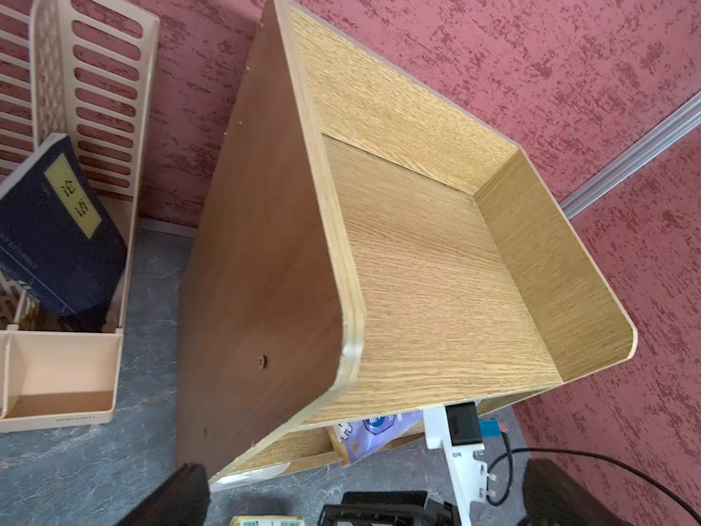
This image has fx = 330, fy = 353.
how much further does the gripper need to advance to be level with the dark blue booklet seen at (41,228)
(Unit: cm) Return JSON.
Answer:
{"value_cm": 25.2}
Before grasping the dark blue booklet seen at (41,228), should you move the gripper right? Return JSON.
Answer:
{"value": false}
